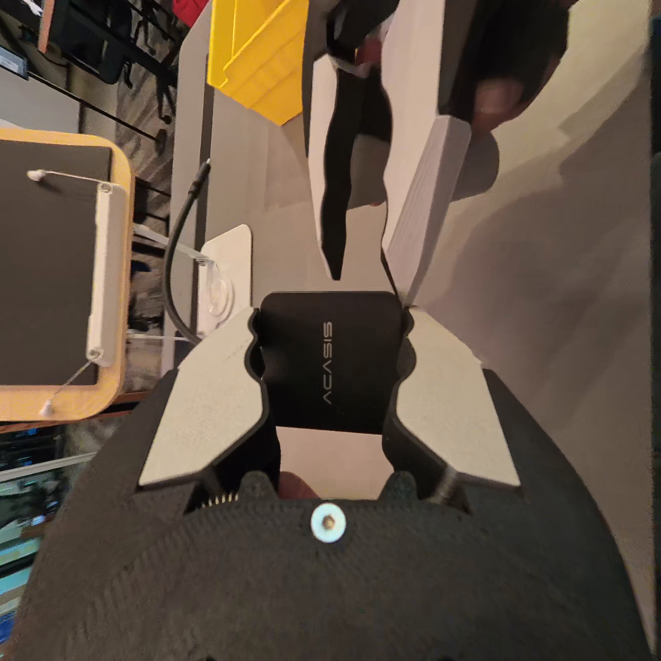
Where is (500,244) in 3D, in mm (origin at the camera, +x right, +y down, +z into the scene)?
(133, -67, 216)

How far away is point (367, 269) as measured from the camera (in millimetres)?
294

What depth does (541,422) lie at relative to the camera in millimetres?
195

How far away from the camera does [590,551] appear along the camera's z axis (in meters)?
0.049

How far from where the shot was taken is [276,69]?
0.307m

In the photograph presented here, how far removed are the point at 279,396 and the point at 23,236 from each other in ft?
1.344

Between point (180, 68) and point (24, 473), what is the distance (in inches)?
163.14

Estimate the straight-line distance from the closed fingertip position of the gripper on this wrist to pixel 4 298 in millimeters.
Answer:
407

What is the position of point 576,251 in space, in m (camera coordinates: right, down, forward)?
(0.166, -0.054, 0.187)

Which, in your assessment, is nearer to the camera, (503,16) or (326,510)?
(326,510)

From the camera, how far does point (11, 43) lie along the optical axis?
14.035ft

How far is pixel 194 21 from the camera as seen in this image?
1.961 m

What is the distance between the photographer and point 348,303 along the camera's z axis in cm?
11.5

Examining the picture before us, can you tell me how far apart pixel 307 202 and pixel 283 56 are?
14.1 centimetres

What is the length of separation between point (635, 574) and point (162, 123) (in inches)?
152.95

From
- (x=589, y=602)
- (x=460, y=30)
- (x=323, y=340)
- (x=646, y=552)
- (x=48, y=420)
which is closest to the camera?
(x=589, y=602)

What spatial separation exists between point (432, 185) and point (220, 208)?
506mm

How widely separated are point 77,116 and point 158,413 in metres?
7.101

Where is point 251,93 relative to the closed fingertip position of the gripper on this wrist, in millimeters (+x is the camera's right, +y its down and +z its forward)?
(-97, -280, 197)

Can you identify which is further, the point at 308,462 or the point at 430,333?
the point at 308,462

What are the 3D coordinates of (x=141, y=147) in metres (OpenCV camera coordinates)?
(-2.162, -2.087, 3.169)

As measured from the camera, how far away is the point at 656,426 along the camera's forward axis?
0.175 metres

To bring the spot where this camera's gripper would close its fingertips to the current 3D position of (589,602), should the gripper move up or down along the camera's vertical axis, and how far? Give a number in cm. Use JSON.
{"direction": "down", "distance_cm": 5.3}

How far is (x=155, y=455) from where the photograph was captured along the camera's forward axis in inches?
2.52

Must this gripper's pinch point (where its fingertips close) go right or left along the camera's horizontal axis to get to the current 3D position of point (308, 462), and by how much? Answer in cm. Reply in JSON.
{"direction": "left", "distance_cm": 2.6}

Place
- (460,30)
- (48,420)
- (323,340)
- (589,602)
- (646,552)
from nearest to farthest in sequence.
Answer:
(589,602)
(460,30)
(323,340)
(646,552)
(48,420)

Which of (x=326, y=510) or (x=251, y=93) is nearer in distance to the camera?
(x=326, y=510)
